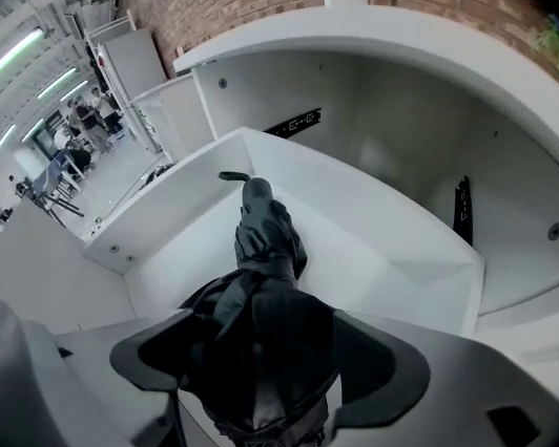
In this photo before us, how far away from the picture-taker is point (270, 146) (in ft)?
0.672

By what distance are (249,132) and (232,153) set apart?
0.136 ft

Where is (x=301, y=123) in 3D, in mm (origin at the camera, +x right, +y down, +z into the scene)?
(54, -238, 350)

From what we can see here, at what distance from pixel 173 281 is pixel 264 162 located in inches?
8.33

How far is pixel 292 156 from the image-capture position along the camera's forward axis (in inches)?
7.40

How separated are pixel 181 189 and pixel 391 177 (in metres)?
0.743

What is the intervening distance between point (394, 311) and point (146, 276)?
1.027 feet

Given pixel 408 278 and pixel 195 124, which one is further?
pixel 195 124

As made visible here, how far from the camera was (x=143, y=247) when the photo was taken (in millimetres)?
188

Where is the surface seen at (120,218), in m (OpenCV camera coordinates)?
(-0.201, -0.010, 0.148)

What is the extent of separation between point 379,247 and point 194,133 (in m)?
0.837

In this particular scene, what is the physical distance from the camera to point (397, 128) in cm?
44.8

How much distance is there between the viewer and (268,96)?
0.819 ft

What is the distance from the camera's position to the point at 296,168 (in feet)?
0.637

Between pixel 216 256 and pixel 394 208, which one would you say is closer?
pixel 394 208

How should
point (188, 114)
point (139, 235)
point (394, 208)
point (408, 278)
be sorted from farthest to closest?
point (188, 114) > point (139, 235) > point (408, 278) > point (394, 208)

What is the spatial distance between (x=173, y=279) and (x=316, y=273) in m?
0.179

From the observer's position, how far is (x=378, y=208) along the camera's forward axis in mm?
141

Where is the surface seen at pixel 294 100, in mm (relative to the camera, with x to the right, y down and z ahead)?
(36, -261, 296)

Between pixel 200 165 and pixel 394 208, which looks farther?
pixel 200 165

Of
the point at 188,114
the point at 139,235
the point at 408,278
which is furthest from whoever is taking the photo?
the point at 188,114

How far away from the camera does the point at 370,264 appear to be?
0.541 feet

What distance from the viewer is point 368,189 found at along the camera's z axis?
0.140 m
